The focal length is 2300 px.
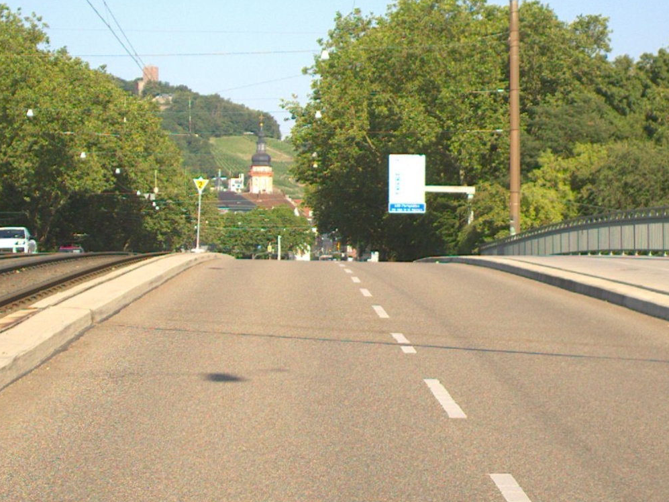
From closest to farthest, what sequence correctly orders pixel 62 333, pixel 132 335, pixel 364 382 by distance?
pixel 364 382
pixel 62 333
pixel 132 335

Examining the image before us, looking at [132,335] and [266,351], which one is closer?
[266,351]

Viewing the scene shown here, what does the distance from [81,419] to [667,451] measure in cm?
388

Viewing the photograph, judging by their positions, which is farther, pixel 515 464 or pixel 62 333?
pixel 62 333

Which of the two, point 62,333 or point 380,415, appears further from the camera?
point 62,333

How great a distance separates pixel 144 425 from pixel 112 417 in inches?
20.5

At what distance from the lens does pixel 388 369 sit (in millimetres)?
18690

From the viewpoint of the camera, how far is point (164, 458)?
12.7 m

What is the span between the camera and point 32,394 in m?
16.2

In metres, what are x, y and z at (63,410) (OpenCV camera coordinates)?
(-1.80, 1.05, 15.25)

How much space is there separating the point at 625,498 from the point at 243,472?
2.11 m

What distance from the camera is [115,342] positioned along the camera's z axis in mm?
21666

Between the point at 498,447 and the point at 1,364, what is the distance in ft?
16.4

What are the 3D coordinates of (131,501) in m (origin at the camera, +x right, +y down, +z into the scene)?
(-0.98, 1.20, 11.09)

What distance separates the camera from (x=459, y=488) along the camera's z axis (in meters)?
11.5

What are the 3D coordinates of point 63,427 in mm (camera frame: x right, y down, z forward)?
(-1696, 1096, 14376)

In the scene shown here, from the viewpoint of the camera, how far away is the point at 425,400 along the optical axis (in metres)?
16.1

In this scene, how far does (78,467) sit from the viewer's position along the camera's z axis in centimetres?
1221

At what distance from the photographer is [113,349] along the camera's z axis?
67.9ft

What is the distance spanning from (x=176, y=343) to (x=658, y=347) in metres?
4.50

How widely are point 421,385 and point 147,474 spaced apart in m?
5.53

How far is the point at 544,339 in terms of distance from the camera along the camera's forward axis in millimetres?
22634

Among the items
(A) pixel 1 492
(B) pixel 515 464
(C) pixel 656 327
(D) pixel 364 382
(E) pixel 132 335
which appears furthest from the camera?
(C) pixel 656 327
